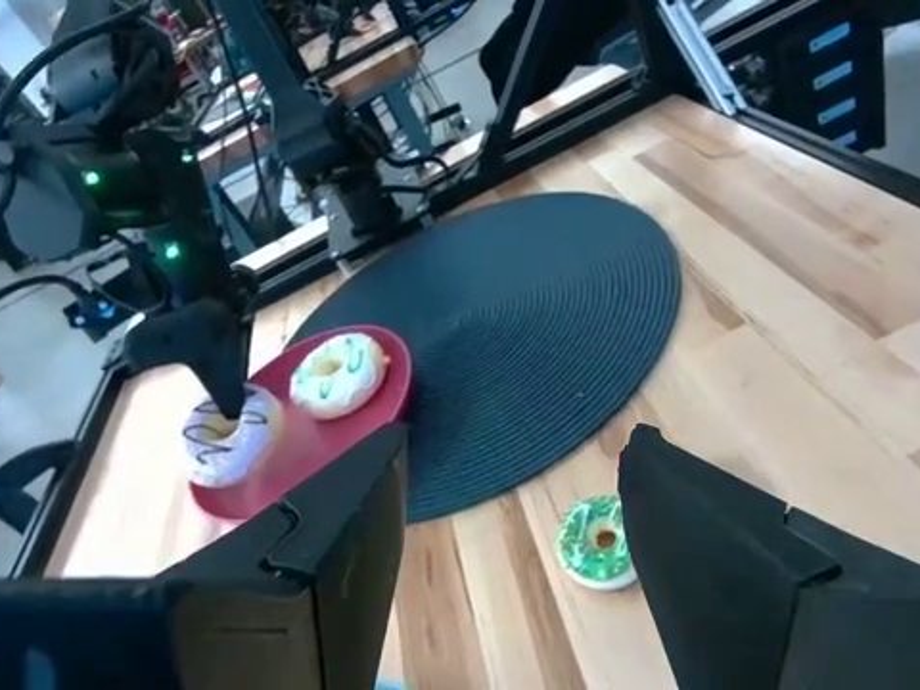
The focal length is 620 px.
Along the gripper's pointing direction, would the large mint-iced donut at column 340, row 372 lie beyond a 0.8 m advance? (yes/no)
no
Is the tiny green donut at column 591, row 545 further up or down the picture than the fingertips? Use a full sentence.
In the picture, the tiny green donut at column 591, row 545 appears further down.
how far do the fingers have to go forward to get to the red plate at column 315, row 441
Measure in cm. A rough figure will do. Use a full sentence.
Projected onto the approach axis, the distance from the fingertips to the red plate at column 315, row 441 comes to 34 cm.
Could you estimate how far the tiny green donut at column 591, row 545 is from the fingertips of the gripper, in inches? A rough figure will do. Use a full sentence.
The straight-line distance between the gripper tips and the tiny green donut at column 591, row 545 is 9 in.
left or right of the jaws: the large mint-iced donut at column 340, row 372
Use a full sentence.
Aligning the TCP with the large mint-iced donut at column 340, row 372 requires a shift to the left.
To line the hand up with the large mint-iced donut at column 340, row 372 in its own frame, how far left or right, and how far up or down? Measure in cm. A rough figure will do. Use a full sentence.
The sideways and vertical offset from the gripper's axis to the large mint-iced donut at column 340, row 372 is 11 cm left and 13 cm down.
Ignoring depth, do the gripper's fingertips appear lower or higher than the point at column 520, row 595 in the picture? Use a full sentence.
The gripper's fingertips are higher in the picture.
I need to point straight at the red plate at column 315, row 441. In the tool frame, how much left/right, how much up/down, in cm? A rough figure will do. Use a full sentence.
In the gripper's frame, pointing the fingers straight at the red plate at column 315, row 441 calls for a shift of 13 cm left and 18 cm down.
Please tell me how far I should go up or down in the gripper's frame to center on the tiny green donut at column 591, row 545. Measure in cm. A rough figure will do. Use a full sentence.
In the gripper's frame, the vertical correction needed to align with the tiny green donut at column 591, row 545 is 14 cm down.
